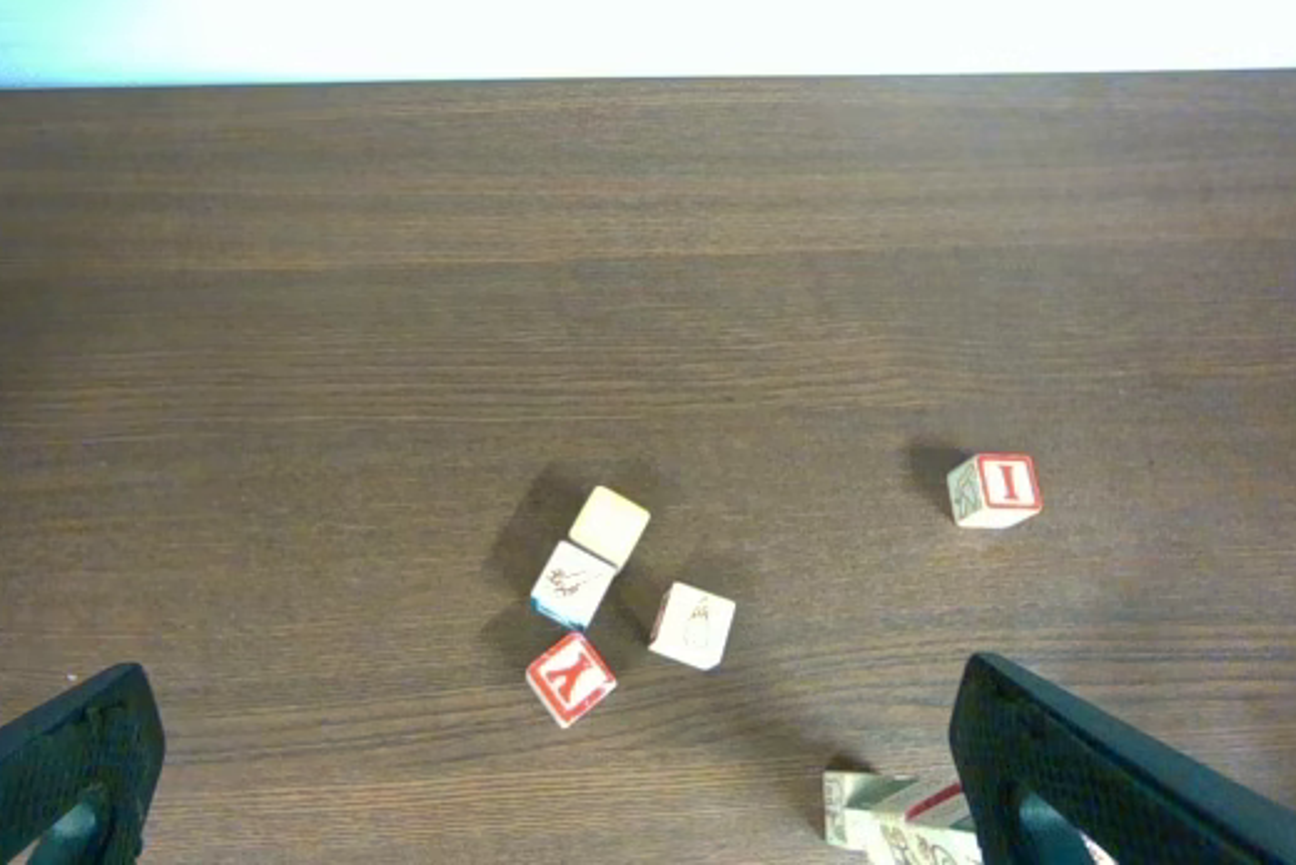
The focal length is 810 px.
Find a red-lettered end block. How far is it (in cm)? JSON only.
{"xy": [569, 676], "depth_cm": 36.2}
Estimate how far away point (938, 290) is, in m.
0.493
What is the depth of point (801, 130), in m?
0.540
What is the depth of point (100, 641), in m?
0.387
